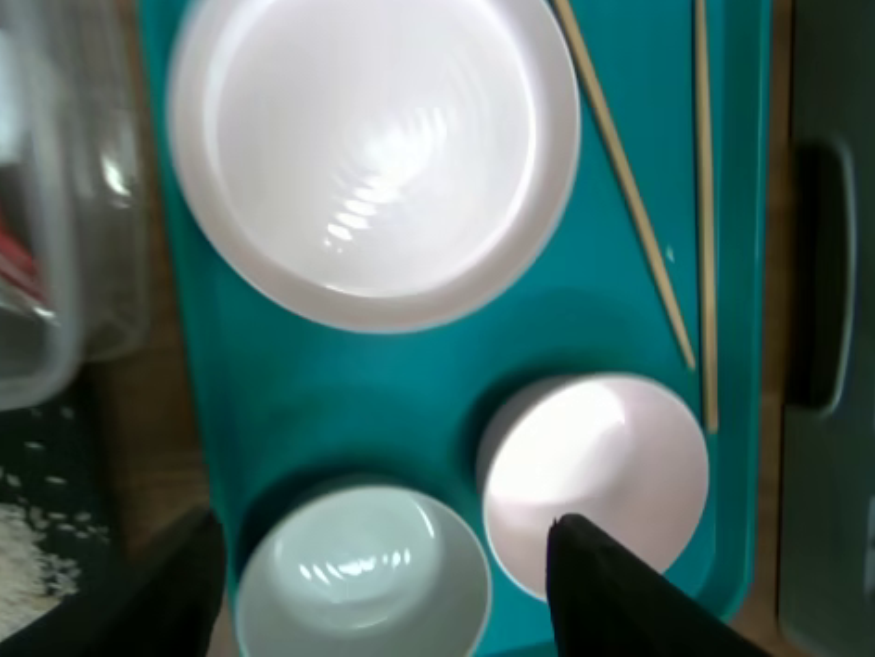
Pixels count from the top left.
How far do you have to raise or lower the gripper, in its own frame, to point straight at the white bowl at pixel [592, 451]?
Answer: Down by 142 millimetres
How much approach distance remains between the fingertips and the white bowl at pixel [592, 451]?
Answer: Around 202 millimetres
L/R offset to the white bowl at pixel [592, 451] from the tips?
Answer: Right by 115 millimetres
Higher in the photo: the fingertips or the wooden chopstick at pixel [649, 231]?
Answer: The wooden chopstick at pixel [649, 231]
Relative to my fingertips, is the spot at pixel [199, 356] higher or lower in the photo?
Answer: Higher
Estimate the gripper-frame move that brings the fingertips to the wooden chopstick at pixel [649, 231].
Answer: Right by 139 millimetres / down by 24 millimetres / forward by 239 millimetres
